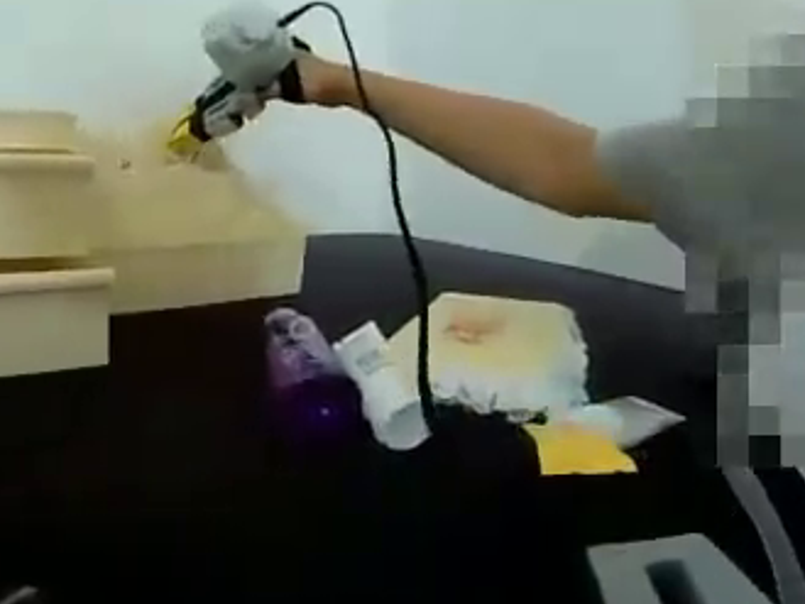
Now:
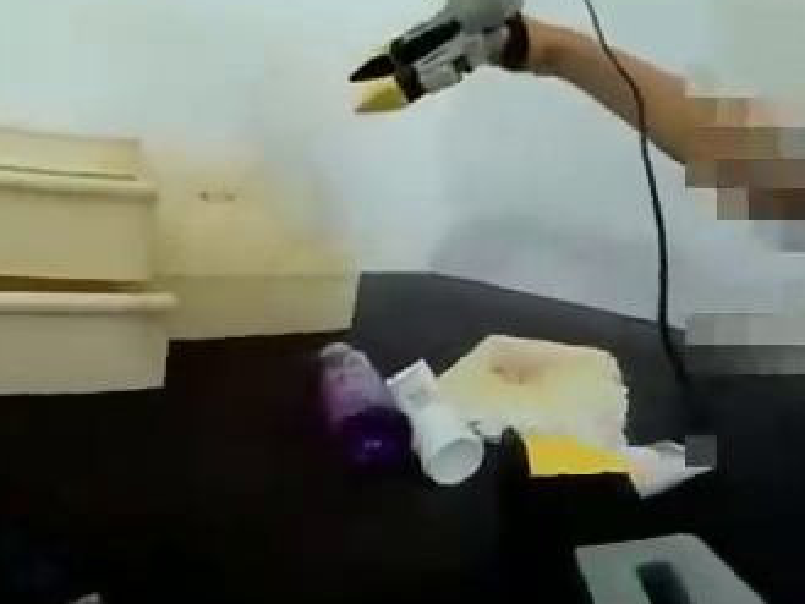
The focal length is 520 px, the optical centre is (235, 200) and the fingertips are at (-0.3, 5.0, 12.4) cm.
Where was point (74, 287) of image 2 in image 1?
[12, 267]
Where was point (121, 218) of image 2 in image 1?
[57, 194]
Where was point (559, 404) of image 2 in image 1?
[515, 362]
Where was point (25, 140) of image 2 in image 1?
out of view
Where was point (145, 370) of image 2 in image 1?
[88, 347]
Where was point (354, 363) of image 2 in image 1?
[300, 329]
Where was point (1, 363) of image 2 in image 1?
out of view
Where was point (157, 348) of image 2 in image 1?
[99, 324]
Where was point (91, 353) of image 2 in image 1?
[32, 333]
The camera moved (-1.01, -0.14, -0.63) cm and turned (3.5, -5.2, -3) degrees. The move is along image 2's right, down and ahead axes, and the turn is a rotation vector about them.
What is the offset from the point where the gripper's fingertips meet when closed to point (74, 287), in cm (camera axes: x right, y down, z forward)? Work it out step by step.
Match in image 1: (12, 267)
Lens distortion: too large to triangulate
Depth ≈ 28.5 cm
Right of the camera ≈ -9.3 cm
Down from the camera ≈ 5.0 cm
From the fingertips = (right, down, depth) - fingertips = (-9.3, 5.0, 28.5) - (-0.3, 5.0, 12.4) = (-9.0, 0.0, 16.1) cm
Would the fingertips close on that exact spot? no
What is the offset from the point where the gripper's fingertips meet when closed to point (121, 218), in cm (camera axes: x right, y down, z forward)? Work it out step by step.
Match in image 1: (57, 194)
Lens distortion: too large to triangulate
Depth ≈ 29.2 cm
Right of the camera ≈ -6.6 cm
Down from the camera ≈ 1.0 cm
From the fingertips = (right, down, depth) - fingertips = (-6.6, 1.0, 29.2) - (-0.3, 5.0, 12.4) = (-6.3, -4.0, 16.8) cm
Would the fingertips close on that exact spot? no
